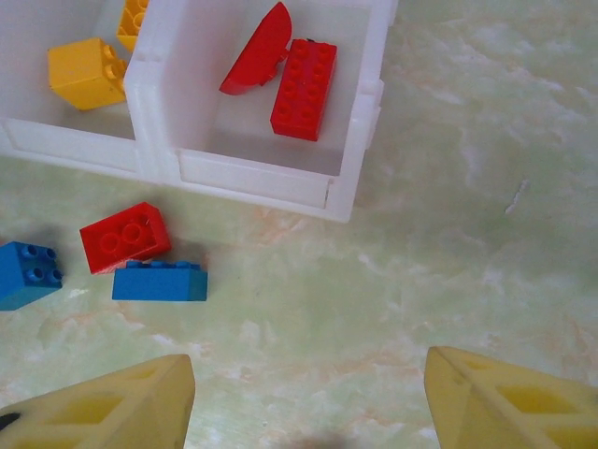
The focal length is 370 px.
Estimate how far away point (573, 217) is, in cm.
23.2
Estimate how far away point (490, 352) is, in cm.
22.1
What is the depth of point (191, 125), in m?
0.231
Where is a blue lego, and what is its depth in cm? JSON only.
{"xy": [30, 273], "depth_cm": 22.8}
